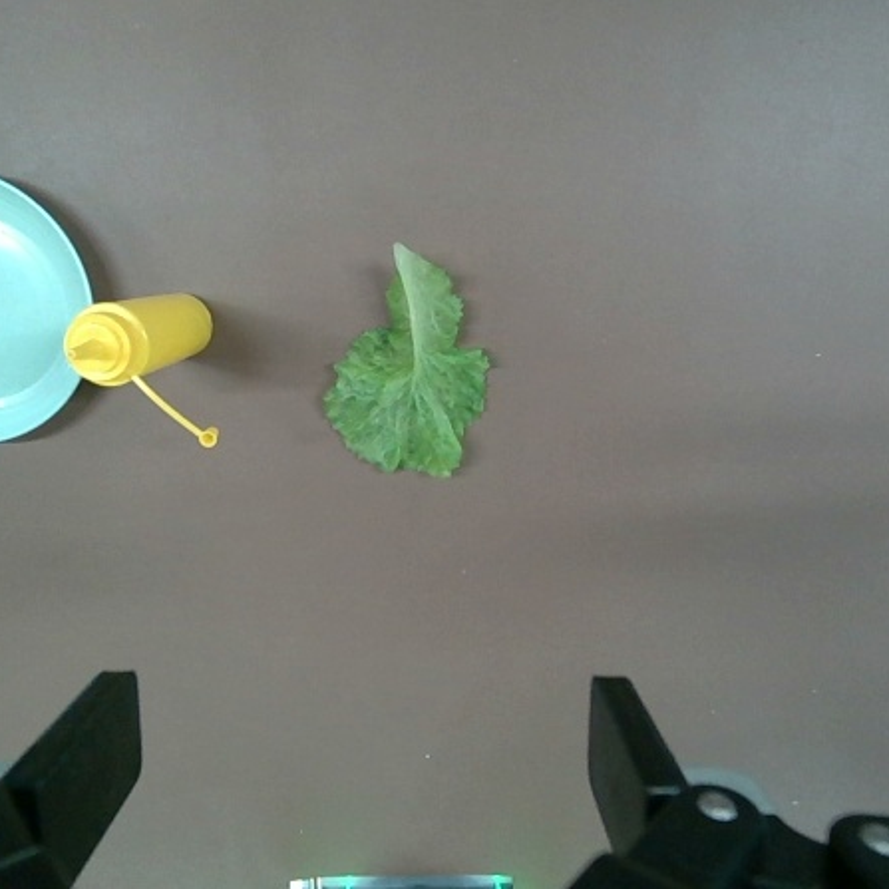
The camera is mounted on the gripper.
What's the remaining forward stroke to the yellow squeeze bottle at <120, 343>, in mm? The yellow squeeze bottle at <120, 343> lies ahead of the gripper tips, along the gripper axis, by 275 millimetres.
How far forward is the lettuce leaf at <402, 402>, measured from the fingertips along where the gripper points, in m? The approach depth from the fingertips to the lettuce leaf at <402, 402> is about 0.411 metres.
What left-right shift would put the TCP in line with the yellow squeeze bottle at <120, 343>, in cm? Lining my fingers up with the yellow squeeze bottle at <120, 343> takes a sideways move of 15.5 centimetres left.
